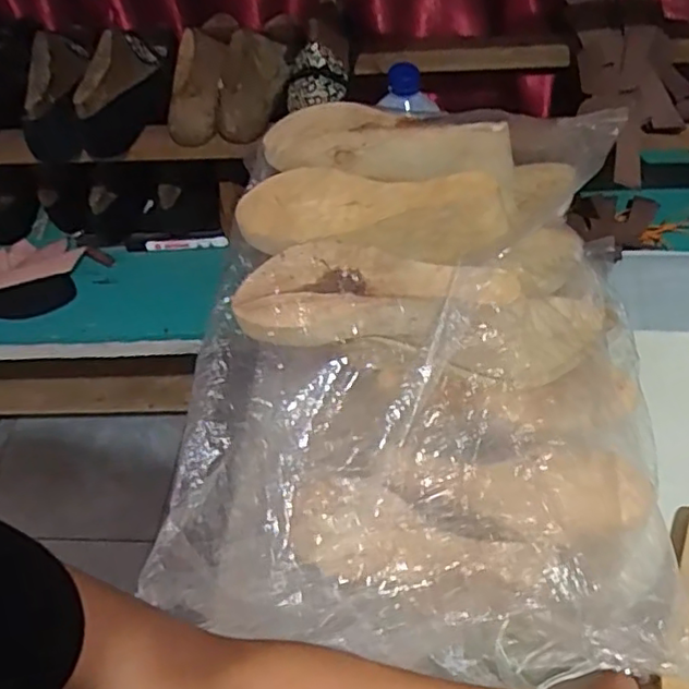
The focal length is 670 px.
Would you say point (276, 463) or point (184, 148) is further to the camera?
point (184, 148)

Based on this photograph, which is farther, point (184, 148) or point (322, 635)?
point (184, 148)

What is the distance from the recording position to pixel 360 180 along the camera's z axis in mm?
540

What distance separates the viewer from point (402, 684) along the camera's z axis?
374 millimetres

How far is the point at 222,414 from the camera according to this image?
439mm

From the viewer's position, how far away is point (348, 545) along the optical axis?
46.4cm

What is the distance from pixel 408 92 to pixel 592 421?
1.310ft

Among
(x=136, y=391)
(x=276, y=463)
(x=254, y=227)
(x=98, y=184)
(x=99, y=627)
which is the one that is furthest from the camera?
(x=136, y=391)

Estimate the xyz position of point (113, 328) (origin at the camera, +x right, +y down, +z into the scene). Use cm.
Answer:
(-31.0, -1.8, 97.7)

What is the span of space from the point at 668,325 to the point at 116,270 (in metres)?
0.761

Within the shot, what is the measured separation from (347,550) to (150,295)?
63.4 centimetres

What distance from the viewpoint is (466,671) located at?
1.348ft

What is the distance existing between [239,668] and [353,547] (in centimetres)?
13.3

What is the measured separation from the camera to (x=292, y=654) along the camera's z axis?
1.224ft

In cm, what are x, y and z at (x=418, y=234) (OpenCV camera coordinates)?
(5.8, -8.3, 52.2)

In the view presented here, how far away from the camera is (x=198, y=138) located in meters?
0.849

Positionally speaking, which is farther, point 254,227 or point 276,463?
point 254,227

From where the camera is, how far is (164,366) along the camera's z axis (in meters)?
1.396

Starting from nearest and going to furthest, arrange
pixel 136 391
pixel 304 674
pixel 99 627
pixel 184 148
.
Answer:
pixel 99 627
pixel 304 674
pixel 184 148
pixel 136 391

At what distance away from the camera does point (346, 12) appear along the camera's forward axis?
34.45 inches

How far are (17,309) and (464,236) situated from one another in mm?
727

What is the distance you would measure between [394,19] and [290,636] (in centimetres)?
88.7

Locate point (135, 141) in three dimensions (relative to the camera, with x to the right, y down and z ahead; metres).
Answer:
(-0.239, -0.234, 0.849)
